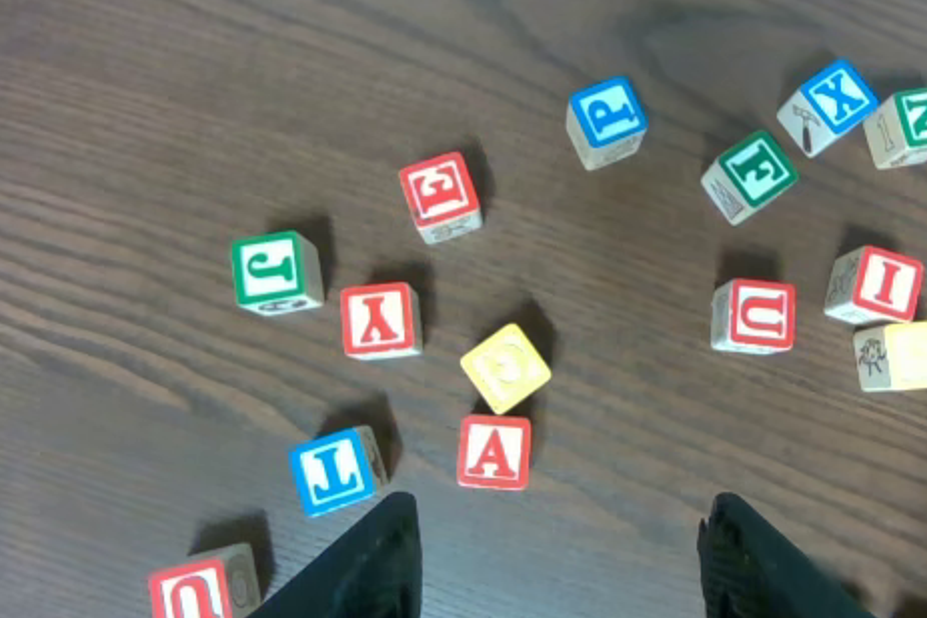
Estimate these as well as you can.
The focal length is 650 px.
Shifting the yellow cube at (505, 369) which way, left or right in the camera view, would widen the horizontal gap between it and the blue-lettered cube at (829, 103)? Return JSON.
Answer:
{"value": "left"}
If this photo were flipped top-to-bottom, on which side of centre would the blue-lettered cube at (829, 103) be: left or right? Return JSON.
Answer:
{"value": "right"}
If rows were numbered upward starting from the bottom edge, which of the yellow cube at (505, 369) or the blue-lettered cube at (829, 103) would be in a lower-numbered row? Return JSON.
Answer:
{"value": "the yellow cube"}
